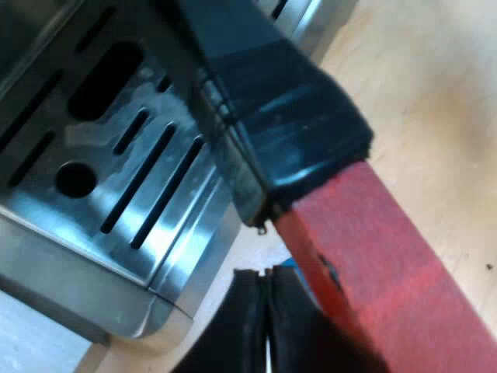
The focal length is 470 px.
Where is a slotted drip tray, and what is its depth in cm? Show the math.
Pixel: (109, 170)
Edge pixels: (28, 70), (195, 214)
Size in pixels = √((195 − 28)² + (214 − 70)²) = 221 px
Real size ≈ 11.0 cm
Distance from the camera = focal length × real size / size in pixels = 470 × 11.0 / 221 = 23.4 cm
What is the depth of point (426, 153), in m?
0.320
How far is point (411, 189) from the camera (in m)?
0.308
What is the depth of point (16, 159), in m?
0.219
